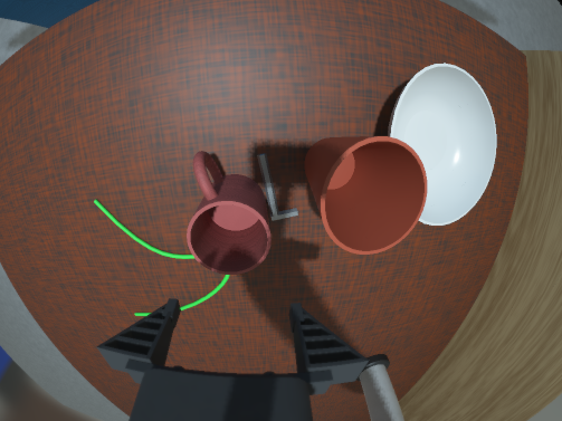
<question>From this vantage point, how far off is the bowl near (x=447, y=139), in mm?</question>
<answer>The depth is 247 mm.</answer>
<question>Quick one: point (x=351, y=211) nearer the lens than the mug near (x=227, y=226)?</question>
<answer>Yes.</answer>
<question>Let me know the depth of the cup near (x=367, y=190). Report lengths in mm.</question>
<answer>Roughly 224 mm.</answer>
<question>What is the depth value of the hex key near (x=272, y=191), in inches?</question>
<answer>Close to 9.7 in.</answer>
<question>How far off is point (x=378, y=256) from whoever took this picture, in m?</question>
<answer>Looks like 0.308 m.</answer>
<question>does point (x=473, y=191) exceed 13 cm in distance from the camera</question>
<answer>Yes.</answer>
